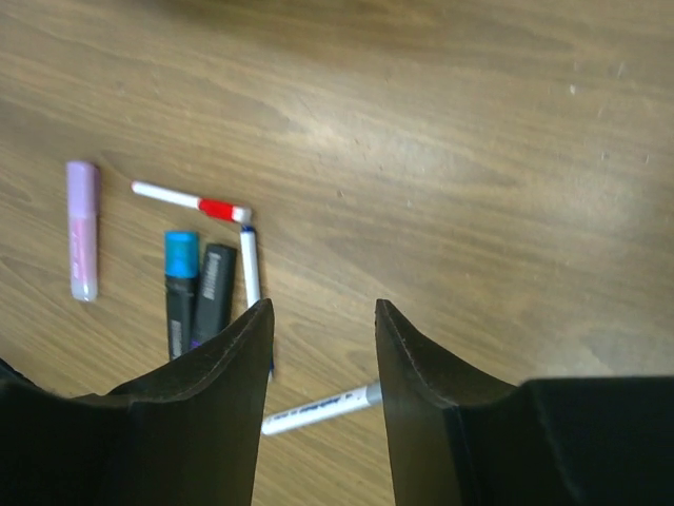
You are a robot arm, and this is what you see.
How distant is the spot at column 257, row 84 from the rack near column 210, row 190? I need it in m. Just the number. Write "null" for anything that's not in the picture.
null
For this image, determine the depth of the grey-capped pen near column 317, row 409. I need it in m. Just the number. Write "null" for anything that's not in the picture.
0.281
